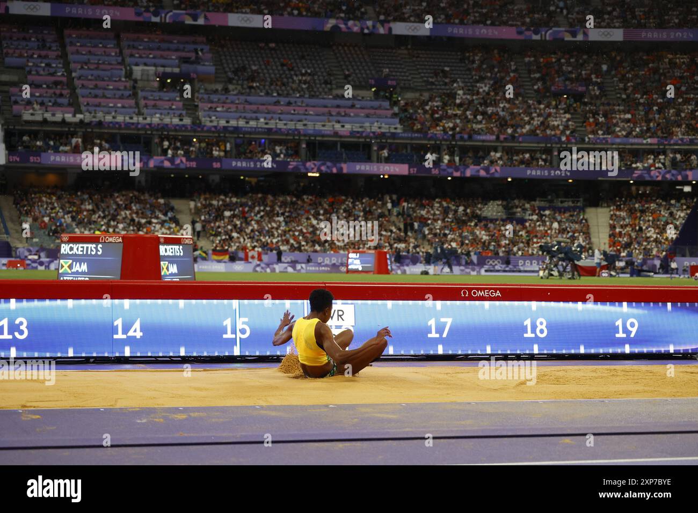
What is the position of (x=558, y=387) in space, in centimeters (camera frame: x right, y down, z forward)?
(274, 172, 991)

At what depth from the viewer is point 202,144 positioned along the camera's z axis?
57281mm

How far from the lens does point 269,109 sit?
59312mm

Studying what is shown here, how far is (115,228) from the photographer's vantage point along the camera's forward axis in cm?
5044

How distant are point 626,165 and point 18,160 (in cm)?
4578

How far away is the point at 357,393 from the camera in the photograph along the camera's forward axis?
9164 millimetres

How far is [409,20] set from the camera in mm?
66250

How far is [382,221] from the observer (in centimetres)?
5622

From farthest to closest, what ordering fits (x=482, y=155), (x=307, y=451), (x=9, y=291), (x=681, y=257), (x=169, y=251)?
(x=482, y=155) → (x=681, y=257) → (x=169, y=251) → (x=9, y=291) → (x=307, y=451)

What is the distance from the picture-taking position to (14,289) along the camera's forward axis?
1171 centimetres

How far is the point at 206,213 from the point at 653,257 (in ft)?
103

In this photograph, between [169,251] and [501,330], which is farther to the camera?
[169,251]

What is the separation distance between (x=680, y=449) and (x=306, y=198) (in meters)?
52.7

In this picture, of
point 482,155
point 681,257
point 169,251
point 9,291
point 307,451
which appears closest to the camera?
point 307,451

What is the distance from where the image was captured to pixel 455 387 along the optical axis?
32.4 feet

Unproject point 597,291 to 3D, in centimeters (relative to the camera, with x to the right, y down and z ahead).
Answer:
(427, 59, 1299)

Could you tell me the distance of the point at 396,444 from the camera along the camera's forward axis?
21.3 ft

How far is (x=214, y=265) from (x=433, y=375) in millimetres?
36905

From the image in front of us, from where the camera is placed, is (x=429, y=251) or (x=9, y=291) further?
(x=429, y=251)

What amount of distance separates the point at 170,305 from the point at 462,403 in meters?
5.58

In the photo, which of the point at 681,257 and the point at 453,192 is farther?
the point at 453,192

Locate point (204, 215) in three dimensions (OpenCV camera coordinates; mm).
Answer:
(-10299, -2896, 54156)

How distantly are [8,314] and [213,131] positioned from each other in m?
46.3
